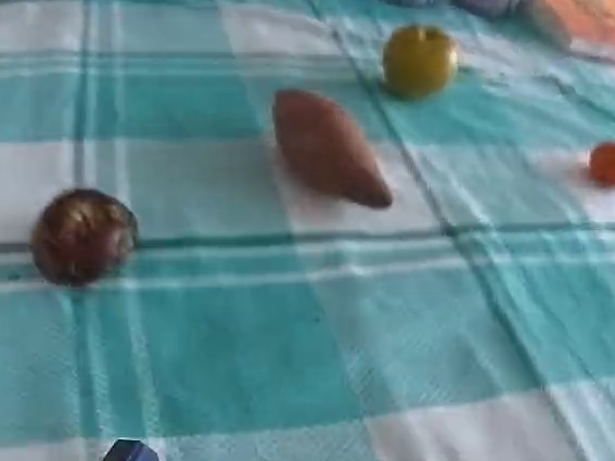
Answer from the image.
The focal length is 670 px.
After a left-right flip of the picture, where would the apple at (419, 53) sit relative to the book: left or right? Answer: right
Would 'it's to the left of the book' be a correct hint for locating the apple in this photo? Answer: yes
